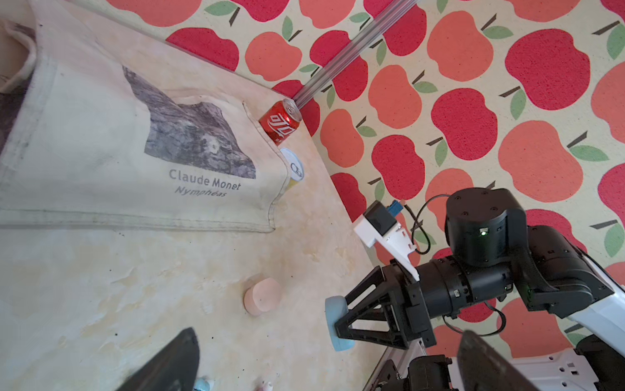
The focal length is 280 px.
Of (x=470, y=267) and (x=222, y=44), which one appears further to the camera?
(x=222, y=44)

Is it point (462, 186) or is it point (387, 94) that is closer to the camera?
point (462, 186)

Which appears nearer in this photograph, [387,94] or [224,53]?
[224,53]

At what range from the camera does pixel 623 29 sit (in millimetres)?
546

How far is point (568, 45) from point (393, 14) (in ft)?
1.448

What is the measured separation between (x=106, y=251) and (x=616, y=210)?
0.906 m

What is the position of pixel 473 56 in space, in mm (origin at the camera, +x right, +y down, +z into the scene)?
(428, -345, 707)

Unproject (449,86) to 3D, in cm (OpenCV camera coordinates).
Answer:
(37.8, -28.3, 73.9)

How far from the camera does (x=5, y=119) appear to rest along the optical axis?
28.9 cm

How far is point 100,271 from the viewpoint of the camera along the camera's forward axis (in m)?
0.304

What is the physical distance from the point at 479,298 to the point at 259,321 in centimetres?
29.4

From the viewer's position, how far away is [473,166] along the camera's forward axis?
0.711 meters

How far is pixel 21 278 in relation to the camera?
25.9cm

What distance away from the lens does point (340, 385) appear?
1.580ft

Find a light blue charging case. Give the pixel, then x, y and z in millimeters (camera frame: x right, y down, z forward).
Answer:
(335, 310), at (27, 123, 326)

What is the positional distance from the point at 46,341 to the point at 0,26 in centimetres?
34.2

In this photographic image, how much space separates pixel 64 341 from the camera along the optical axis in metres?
0.261

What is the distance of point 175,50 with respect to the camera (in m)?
0.573
